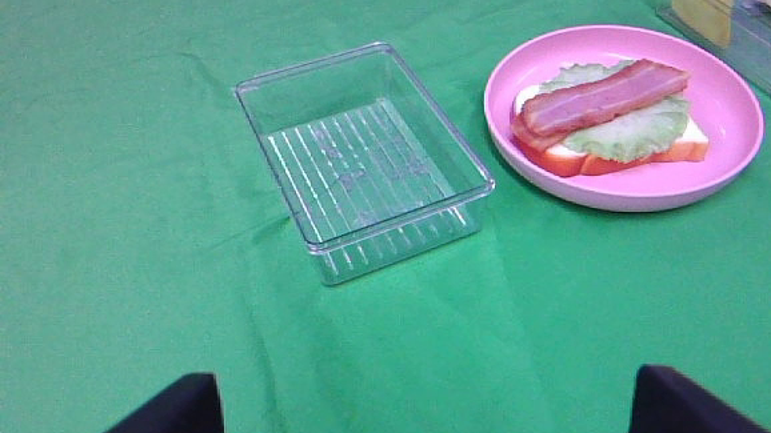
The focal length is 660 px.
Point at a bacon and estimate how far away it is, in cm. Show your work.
Location: (552, 115)
Opposite edges: (515, 133), (671, 67)
Span in the image = sqrt((671 - 515)^2 + (133 - 67)^2) = 169 px
True span ≈ 13.9 cm
Depth = focal length * true span / span in the image = 660 * 13.9 / 169 = 54.3 cm
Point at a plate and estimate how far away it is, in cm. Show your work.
Location: (724, 105)
Opposite edges: (486, 118), (762, 118)
Span in the image = 762 - 486 = 276 px
True span ≈ 20.8 cm
Depth = focal length * true span / span in the image = 660 * 20.8 / 276 = 49.7 cm
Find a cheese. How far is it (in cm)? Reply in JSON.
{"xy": [707, 15], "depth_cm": 59.7}
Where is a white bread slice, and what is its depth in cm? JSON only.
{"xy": [558, 159], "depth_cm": 49.3}
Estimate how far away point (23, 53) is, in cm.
62.9
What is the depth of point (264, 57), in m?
0.618
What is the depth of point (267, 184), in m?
0.509
